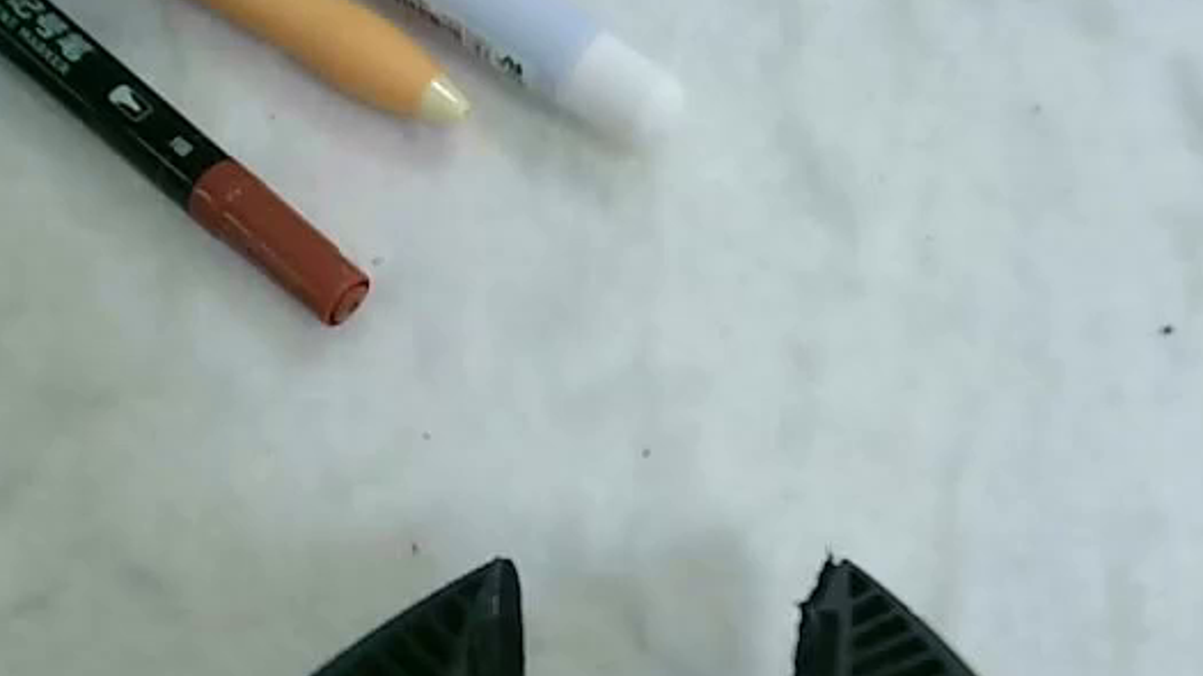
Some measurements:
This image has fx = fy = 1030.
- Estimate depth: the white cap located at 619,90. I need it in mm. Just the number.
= 160
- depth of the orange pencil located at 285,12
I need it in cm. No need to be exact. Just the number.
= 16
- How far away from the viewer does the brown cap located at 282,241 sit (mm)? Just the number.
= 154
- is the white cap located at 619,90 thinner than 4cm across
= yep
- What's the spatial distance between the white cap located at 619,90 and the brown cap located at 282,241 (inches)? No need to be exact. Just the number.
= 2
